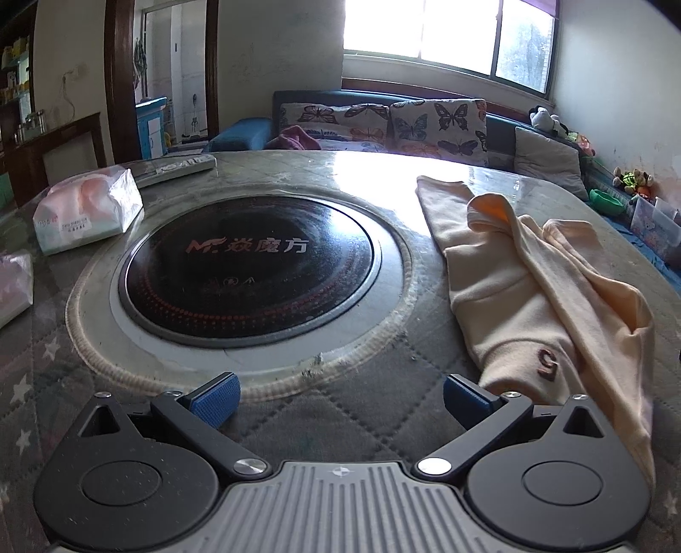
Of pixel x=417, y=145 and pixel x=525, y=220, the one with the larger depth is pixel x=417, y=145.
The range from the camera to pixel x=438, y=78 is 1998 millimetres.
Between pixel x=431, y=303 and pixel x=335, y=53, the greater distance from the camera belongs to pixel x=335, y=53.
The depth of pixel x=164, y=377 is 153 millimetres.
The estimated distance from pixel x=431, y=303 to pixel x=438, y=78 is 2623 millimetres.
